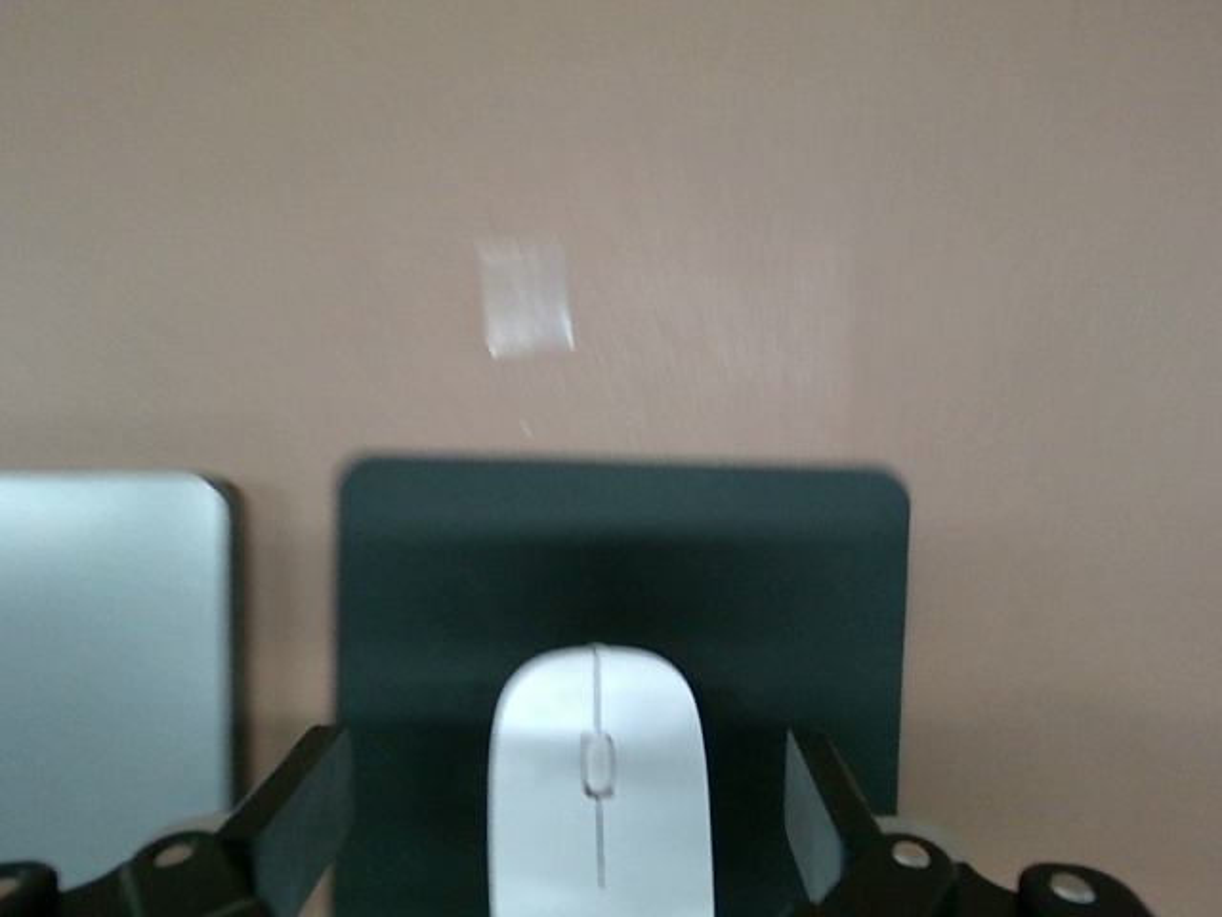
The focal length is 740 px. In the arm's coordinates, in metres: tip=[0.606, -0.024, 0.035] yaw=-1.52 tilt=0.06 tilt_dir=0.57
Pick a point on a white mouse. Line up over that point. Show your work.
White mouse: pixel (596, 782)
Spot straight below the gripper: (581, 698)
Error right in the picture ≈ 0.004 m
Error up in the picture ≈ -0.019 m
Picture right, in the arm's axes = (cos(yaw), sin(yaw)) = (cos(-1.52), sin(-1.52)) = (0.051, -0.999)
Picture up, in the arm's axes = (-sin(yaw), cos(yaw)) = (0.999, 0.051)
Move = error right × picture right + error up × picture up = 0.004 × (0.051, -0.999) + (-0.019) × (0.999, 0.051) = (-0.019, -0.005) m
New position = tip + move = (0.606, -0.024) + (-0.019, -0.005) = (0.587, -0.029) m
Length of the move = √((-0.019)² + (-0.005)²) = 0.01965 m
Lined up before the move (within 0.02 m)? 0.01965 < 0.02, so yes
